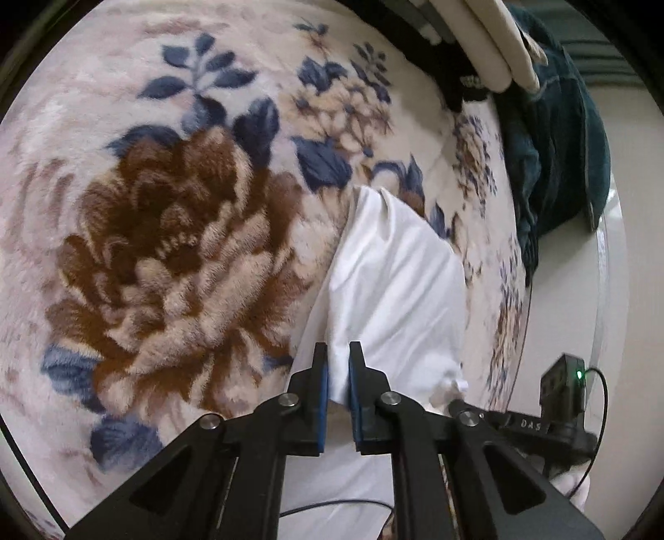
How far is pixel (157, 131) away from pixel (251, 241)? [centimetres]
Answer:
~8.1cm
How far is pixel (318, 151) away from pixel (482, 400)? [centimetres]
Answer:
~53.8cm
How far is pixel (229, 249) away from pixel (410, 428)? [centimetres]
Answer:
~11.2cm
